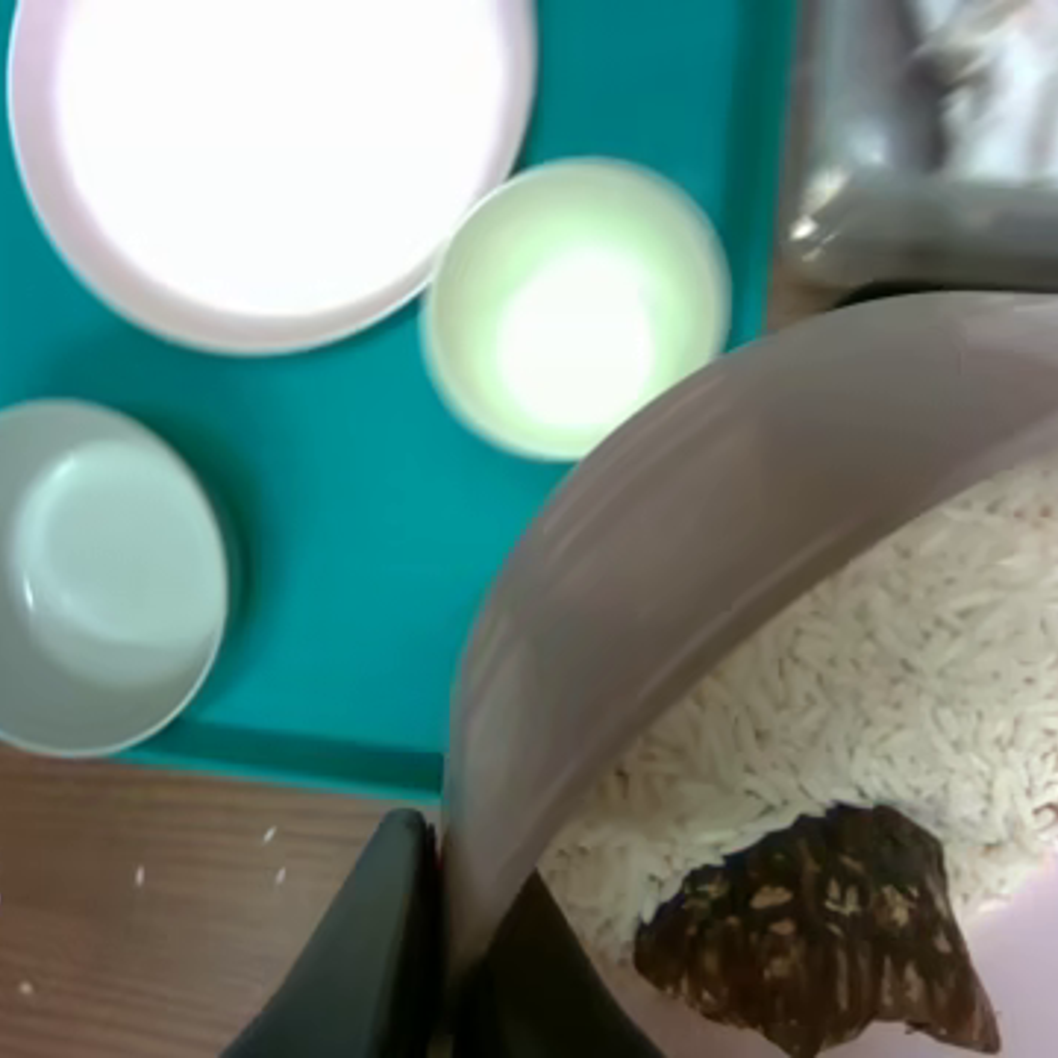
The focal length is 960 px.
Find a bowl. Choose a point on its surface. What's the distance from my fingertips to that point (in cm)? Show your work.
Where the fingertips would meet: at (439, 875), depth ≈ 9.5 cm
Bowl: at (60, 545), depth ≈ 36.5 cm
Ahead = object depth - fingertip depth = 36.5 - 9.5 = 27.0 cm
Right of the fingertips ≈ -14.6 cm
Down from the fingertips ≈ -2.7 cm
Total distance = √(ahead² + right² + down²) = √(27.0² + (-14.6)² + (-2.7)²) = 30.8 cm
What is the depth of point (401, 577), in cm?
34.7
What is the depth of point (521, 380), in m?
0.330
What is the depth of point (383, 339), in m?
0.342
